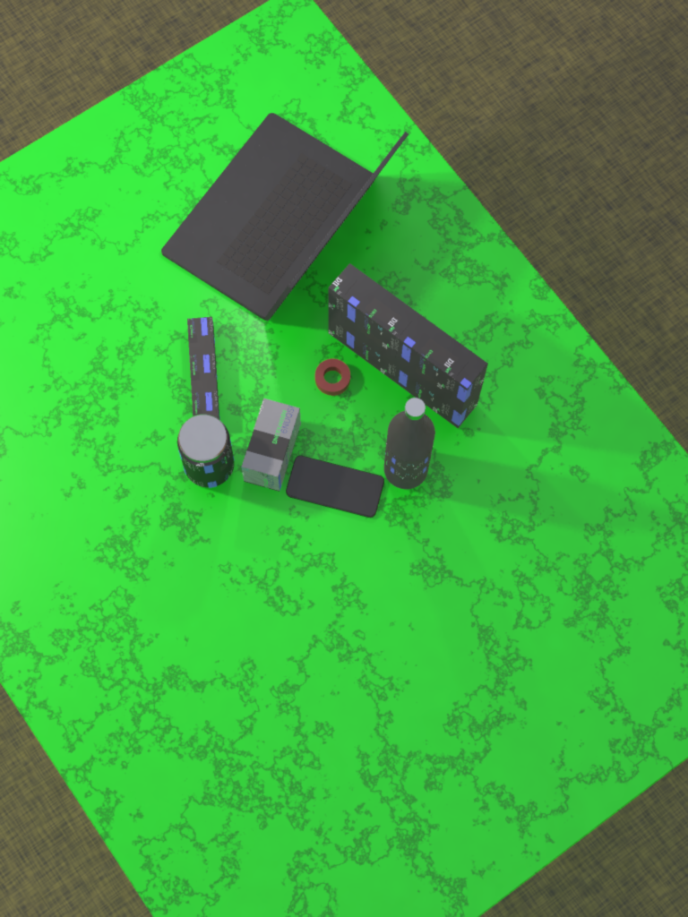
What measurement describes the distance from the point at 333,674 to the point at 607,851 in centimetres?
101.2

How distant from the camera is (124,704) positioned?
8.344 feet

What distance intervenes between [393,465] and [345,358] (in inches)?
10.36

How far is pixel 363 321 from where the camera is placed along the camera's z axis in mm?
2587

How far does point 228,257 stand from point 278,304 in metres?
0.192

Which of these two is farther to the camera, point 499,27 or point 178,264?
point 499,27

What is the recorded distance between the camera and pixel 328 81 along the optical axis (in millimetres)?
2911

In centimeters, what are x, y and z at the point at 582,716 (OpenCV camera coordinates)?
(38.7, 41.9, 254.4)

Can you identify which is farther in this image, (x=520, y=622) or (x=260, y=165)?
(x=260, y=165)

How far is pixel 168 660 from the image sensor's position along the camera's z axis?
256.7 cm

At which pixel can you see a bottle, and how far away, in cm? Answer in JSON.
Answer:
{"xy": [408, 446], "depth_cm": 247.2}

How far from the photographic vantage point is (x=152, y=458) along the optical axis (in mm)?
2676

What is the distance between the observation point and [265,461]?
2.588 metres

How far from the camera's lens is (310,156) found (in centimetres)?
284.8

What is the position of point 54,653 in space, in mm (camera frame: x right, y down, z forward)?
(-475, 319, 2568)

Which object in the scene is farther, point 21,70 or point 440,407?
point 21,70

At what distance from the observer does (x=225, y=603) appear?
259.8cm

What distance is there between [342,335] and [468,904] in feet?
3.174
